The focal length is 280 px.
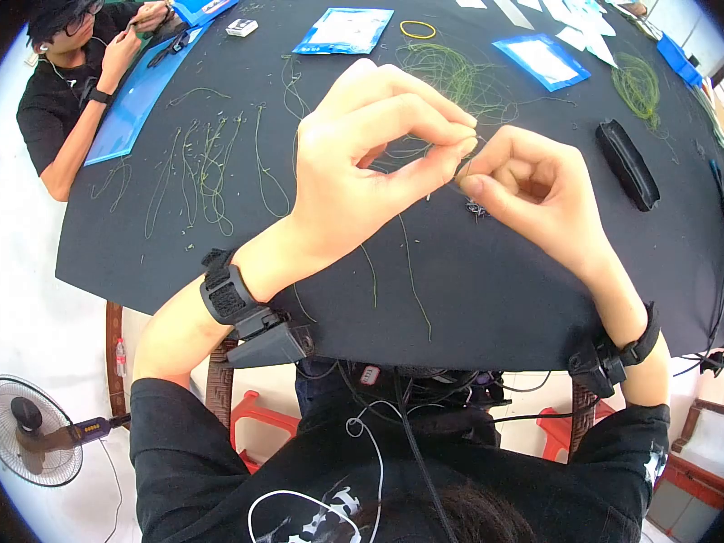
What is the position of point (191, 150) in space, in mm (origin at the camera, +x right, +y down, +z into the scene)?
(-205, -145, 263)

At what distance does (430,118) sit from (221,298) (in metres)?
0.16

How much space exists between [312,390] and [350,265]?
0.33m

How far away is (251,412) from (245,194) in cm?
88.7

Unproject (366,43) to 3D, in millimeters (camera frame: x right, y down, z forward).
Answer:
(3, -273, 247)

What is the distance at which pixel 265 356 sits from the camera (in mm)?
189

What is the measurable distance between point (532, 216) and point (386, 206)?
0.08 meters

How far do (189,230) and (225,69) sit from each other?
24.5 cm

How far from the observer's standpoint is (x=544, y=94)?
216 millimetres

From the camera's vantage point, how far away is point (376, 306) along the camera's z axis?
0.713ft

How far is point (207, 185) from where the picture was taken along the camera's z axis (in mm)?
253

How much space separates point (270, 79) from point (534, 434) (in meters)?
1.31

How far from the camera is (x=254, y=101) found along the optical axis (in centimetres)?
26.0

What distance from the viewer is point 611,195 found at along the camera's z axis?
20.3 centimetres

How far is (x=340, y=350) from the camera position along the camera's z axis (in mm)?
217

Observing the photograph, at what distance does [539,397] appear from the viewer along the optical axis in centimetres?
86.7

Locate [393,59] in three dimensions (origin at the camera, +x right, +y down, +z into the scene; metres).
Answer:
(0.034, -0.241, 0.245)

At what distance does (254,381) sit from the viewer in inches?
44.42
